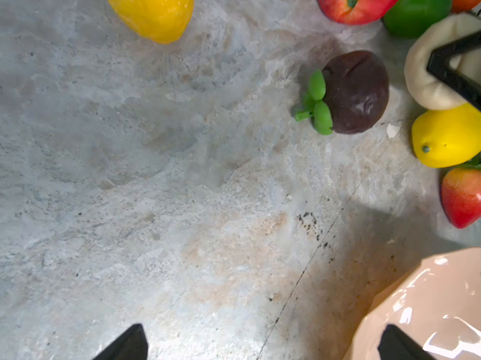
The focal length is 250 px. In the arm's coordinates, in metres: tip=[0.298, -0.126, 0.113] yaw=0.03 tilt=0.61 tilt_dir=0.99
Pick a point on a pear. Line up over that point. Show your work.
Pear: pixel (423, 60)
Spot straight below the gripper: (209, 268)
Error right in the image: about 0.159 m
Error up in the image: about 0.153 m
Image right, in the arm's axes = (cos(yaw), sin(yaw)) = (cos(0.03), sin(0.03)) = (1.000, 0.030)
Image up, in the arm's axes = (-sin(yaw), cos(yaw)) = (-0.030, 1.000)
Move = error right * image right + error up * image up = 0.159 * (1.000, 0.030) + 0.153 * (-0.030, 1.000) = (0.154, 0.158) m
Target = tip + move = (0.298, -0.126) + (0.154, 0.158) = (0.452, 0.032) m
Length of the move = sqrt(0.154^2 + 0.158^2) = 0.221 m
Lined up before moving (within 0.02 m)? 0.221 >= 0.02, so no
